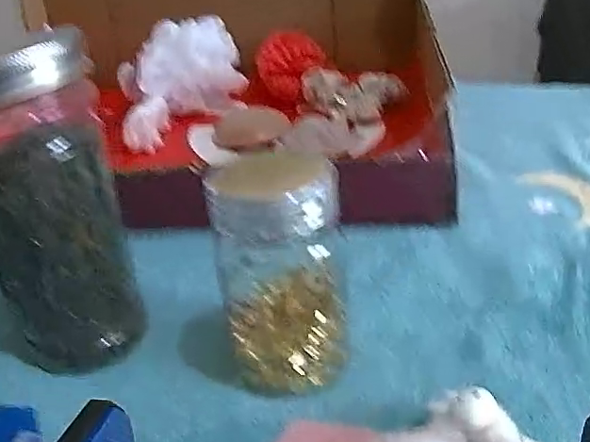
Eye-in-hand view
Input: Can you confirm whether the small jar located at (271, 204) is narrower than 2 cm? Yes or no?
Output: No.
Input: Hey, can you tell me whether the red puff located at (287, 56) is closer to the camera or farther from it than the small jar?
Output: farther
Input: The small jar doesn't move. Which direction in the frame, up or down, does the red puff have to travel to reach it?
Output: down
